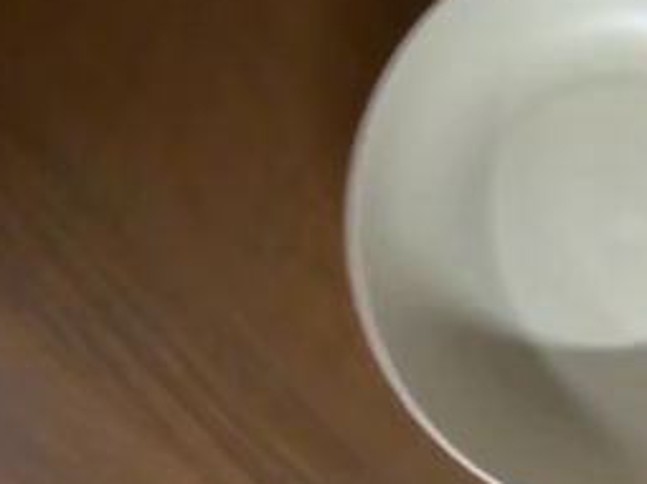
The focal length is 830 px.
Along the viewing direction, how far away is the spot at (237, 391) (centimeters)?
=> Roughly 31.4 centimeters.
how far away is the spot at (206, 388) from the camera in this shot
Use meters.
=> Its depth is about 0.314 meters.
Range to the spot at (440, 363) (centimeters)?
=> I'd say 28.7 centimeters.
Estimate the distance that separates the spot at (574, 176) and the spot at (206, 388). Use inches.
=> About 6.3 inches.
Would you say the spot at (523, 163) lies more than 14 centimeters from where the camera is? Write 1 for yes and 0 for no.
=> 1
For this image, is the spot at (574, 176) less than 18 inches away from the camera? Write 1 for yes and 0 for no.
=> 1
